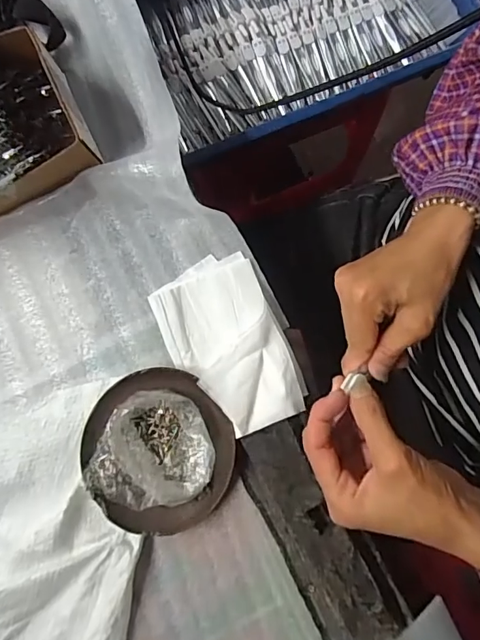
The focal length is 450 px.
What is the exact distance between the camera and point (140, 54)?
0.38 meters

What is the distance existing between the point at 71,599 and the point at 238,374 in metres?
0.20

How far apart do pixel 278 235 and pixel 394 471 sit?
15.68 inches

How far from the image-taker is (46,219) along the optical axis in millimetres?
394

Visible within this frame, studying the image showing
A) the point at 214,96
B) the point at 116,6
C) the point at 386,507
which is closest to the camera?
the point at 386,507

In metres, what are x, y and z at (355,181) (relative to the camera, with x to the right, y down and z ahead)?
(0.226, -0.277, 0.852)

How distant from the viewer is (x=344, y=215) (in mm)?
519

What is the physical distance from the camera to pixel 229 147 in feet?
1.59

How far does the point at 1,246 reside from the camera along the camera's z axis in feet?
1.30

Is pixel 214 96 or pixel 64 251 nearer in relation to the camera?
pixel 64 251

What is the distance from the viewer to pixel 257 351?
393 millimetres

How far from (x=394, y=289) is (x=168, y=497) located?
22.2 centimetres

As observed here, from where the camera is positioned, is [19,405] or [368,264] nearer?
[368,264]

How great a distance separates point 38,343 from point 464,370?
14.19 inches

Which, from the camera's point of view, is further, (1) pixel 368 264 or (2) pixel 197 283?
(2) pixel 197 283

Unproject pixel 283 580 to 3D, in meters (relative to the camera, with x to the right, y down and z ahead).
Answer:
(0.032, 0.187, 0.409)

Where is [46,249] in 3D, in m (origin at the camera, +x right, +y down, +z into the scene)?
(-0.174, -0.067, 0.398)

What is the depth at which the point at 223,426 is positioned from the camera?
0.39 meters

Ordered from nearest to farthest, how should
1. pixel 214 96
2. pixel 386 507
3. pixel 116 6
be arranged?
pixel 386 507
pixel 116 6
pixel 214 96

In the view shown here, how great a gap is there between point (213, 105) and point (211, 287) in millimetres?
271

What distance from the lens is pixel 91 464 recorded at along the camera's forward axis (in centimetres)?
38.1

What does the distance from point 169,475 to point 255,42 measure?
47.9cm

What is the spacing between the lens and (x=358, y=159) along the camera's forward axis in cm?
83.3
